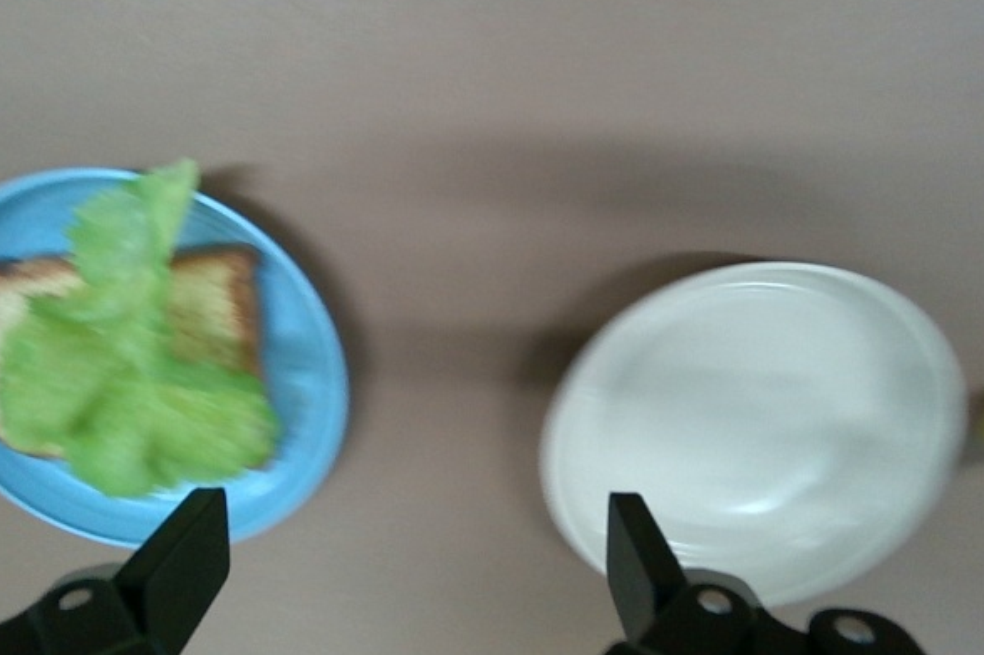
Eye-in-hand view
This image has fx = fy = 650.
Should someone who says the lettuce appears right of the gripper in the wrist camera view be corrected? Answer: Yes
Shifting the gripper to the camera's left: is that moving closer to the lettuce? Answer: Yes
